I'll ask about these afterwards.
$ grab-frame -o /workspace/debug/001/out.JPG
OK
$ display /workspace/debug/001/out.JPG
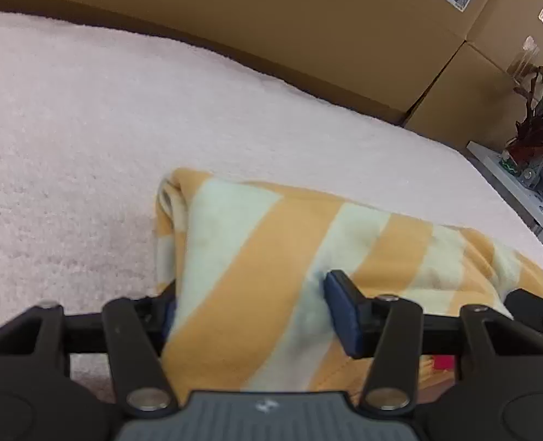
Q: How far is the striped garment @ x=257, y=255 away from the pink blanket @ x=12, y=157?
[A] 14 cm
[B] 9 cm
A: [A] 14 cm
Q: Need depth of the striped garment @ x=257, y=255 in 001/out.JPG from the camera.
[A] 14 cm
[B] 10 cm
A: [A] 14 cm
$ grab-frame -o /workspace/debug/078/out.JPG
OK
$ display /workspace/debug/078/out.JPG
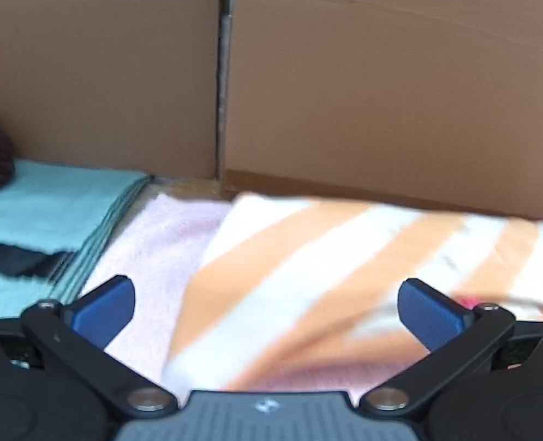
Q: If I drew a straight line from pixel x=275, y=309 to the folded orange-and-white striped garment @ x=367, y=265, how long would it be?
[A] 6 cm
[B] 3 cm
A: [A] 6 cm
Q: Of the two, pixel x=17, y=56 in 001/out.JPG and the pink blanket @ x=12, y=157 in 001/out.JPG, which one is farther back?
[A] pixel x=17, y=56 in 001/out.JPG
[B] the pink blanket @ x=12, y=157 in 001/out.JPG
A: [A] pixel x=17, y=56 in 001/out.JPG
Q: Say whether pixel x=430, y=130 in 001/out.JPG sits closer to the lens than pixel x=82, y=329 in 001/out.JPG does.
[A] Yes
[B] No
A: [B] No
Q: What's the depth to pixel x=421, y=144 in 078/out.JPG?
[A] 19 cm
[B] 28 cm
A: [B] 28 cm
